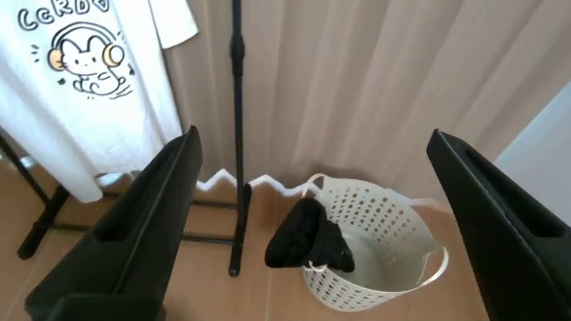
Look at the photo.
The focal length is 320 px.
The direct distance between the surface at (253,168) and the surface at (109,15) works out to 0.81 meters.
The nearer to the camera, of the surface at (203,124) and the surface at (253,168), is the surface at (203,124).
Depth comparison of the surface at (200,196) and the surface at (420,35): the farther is the surface at (200,196).
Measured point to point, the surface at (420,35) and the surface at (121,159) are 0.92 meters apart.
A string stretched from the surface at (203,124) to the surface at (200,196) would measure 0.36 meters.
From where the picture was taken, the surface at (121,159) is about 0.95 meters away.
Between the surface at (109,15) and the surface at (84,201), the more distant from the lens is the surface at (84,201).
